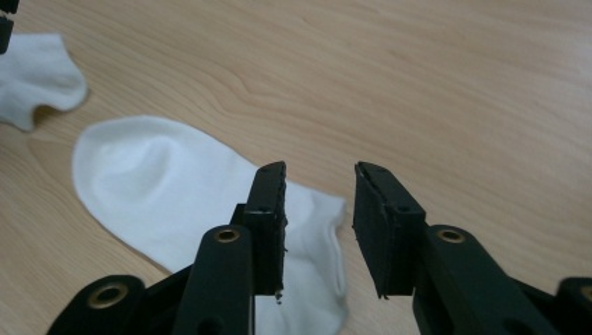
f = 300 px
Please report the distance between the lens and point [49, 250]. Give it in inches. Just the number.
6.6

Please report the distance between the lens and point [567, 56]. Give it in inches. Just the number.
10.1

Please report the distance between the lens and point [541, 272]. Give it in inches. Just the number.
6.2

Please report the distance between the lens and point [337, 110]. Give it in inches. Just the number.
8.8

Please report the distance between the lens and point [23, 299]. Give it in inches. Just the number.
6.0

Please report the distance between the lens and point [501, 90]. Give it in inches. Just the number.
9.2

